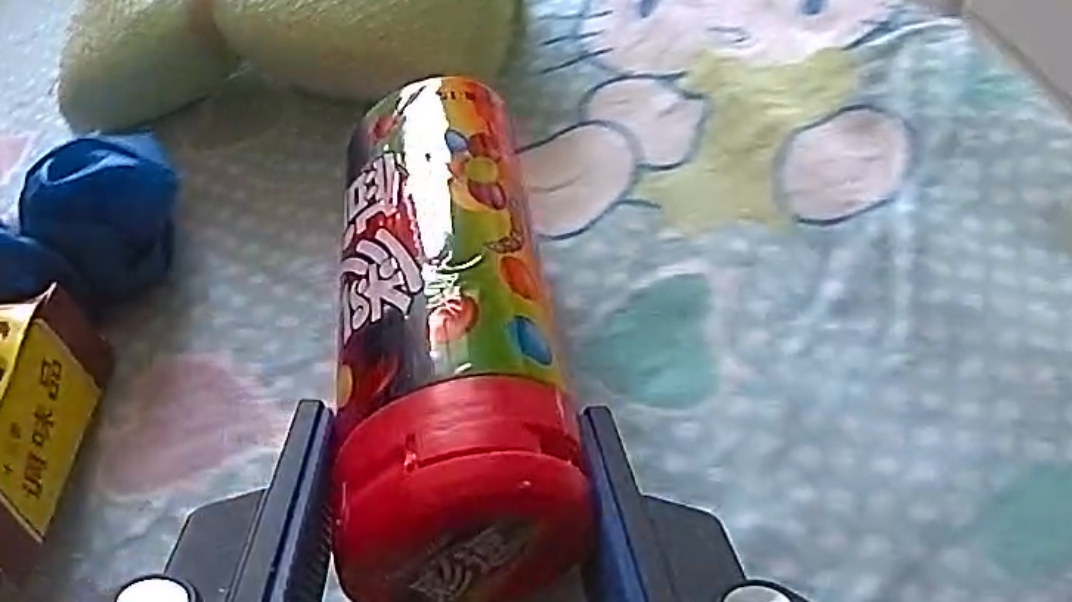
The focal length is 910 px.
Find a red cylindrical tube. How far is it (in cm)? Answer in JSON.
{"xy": [457, 477], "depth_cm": 9.5}
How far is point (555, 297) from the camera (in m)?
0.17
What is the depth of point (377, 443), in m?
0.10
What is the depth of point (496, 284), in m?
0.12
